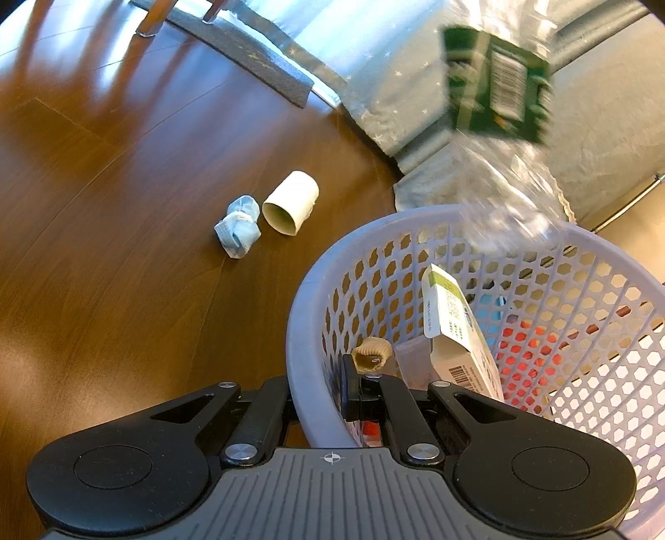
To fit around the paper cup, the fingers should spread six centimetres.
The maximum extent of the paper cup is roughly nine centimetres.
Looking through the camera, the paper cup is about thirty centimetres away.
